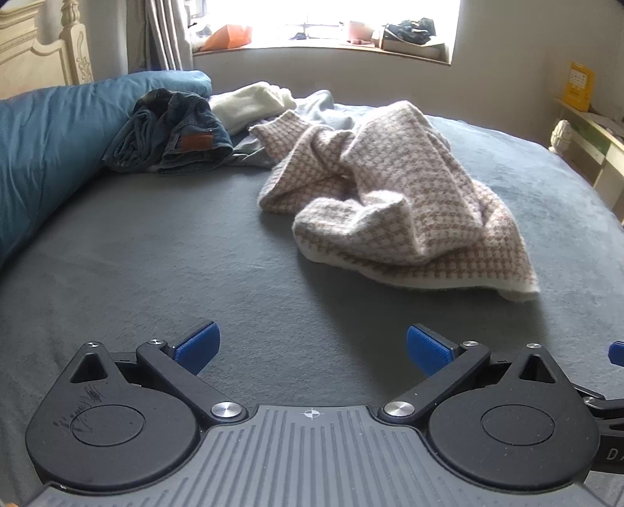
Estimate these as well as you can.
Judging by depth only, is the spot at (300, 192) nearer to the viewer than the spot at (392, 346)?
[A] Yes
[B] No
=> [B] No
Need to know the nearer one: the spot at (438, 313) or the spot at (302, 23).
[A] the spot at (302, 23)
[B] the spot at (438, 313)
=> [B] the spot at (438, 313)
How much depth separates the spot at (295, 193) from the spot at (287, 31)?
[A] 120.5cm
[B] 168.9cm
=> [A] 120.5cm
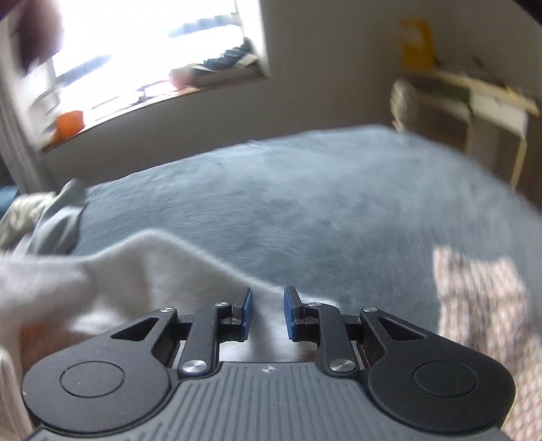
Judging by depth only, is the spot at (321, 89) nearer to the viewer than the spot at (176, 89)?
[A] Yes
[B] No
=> [A] Yes
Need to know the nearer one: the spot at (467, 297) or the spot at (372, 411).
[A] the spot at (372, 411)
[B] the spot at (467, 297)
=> [A] the spot at (372, 411)
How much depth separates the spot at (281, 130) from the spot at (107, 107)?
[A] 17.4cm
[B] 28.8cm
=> [B] 28.8cm
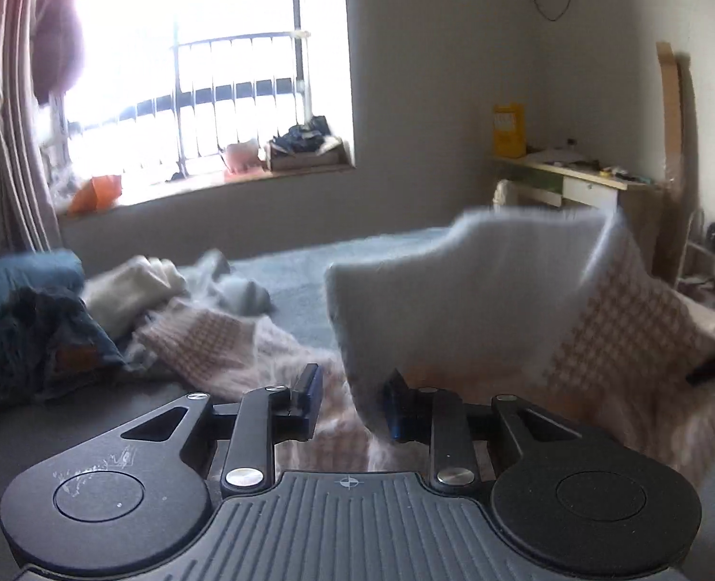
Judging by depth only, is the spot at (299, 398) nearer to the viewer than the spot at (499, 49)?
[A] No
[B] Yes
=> [B] Yes
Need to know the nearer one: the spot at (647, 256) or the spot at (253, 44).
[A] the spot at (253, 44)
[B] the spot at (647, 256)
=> [B] the spot at (647, 256)
